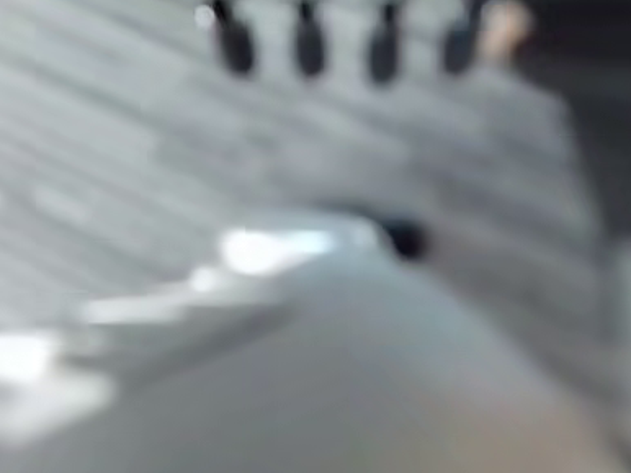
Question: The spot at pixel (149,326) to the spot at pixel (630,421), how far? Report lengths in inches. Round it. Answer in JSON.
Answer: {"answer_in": 6}

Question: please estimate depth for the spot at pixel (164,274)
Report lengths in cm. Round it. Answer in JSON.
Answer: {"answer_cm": 55}

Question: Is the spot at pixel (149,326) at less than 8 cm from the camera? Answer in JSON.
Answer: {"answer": false}

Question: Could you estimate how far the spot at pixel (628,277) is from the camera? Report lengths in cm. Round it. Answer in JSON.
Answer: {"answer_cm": 13}

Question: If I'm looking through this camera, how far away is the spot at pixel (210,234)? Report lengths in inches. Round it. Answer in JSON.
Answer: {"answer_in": 22}

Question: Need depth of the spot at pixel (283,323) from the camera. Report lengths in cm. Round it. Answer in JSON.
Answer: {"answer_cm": 16}

